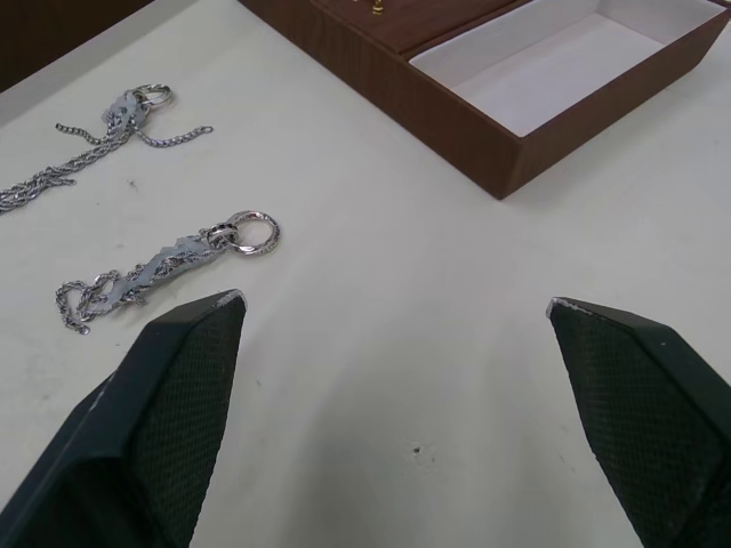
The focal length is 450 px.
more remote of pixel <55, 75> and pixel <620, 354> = pixel <55, 75>
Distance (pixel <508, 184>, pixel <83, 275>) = 152 mm
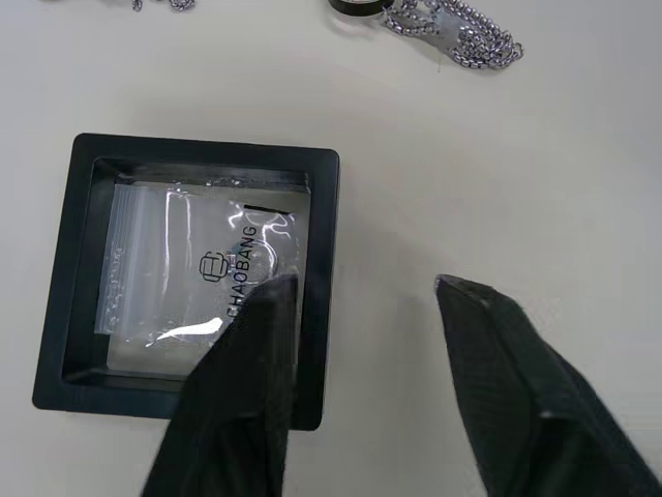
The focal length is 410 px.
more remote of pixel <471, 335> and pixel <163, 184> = pixel <163, 184>
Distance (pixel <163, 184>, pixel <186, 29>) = 53 mm
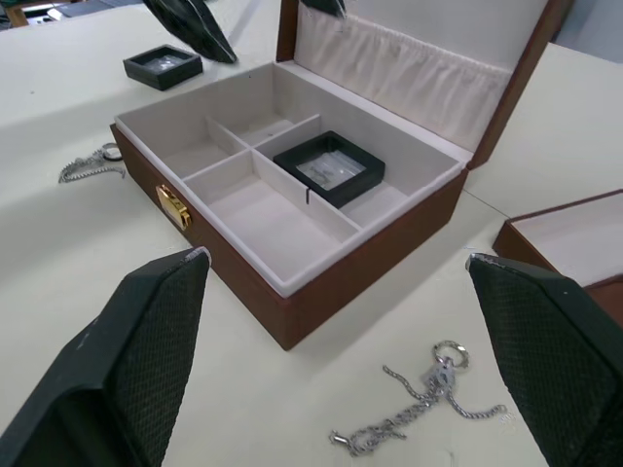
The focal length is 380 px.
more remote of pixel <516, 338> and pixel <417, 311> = pixel <417, 311>
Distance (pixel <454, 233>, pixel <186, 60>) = 377 mm
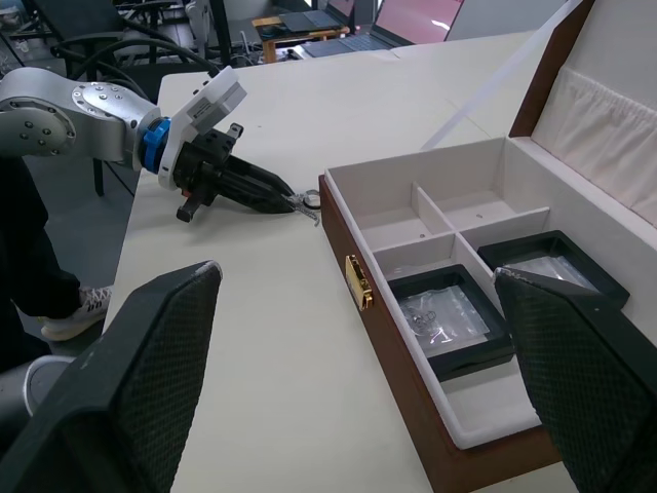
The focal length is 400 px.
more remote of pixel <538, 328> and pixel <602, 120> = pixel <602, 120>
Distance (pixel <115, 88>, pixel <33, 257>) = 770 mm
